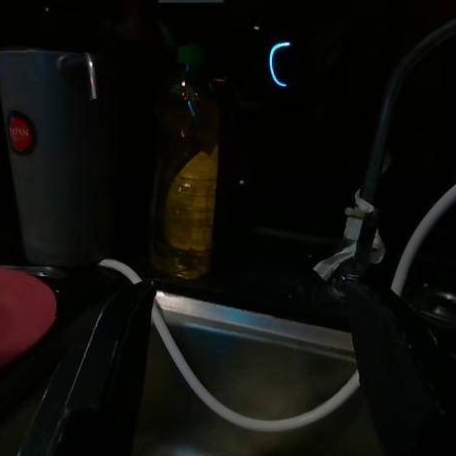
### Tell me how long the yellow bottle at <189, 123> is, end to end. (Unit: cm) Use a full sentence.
Taking its longest dimension, the yellow bottle at <189, 123> measures about 25.9 centimeters.

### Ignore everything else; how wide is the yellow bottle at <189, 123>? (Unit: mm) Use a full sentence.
In reality, the yellow bottle at <189, 123> is 70 millimeters wide.

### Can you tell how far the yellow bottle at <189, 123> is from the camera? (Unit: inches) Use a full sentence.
In this image, the depth of the yellow bottle at <189, 123> is roughly 17.0 inches.

